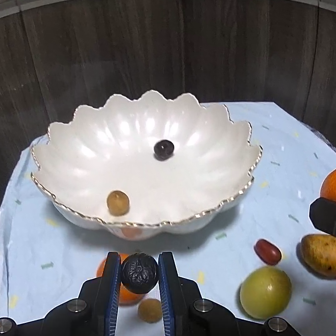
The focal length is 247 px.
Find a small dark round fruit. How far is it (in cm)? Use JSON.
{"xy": [139, 272], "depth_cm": 11.8}
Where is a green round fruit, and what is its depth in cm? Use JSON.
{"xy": [266, 292], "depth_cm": 16.8}
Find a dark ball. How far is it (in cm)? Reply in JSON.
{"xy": [163, 148], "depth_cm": 34.0}
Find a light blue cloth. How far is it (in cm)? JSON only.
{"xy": [281, 148], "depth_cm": 36.2}
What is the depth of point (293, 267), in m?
0.216
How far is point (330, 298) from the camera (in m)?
0.179
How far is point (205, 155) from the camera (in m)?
0.348
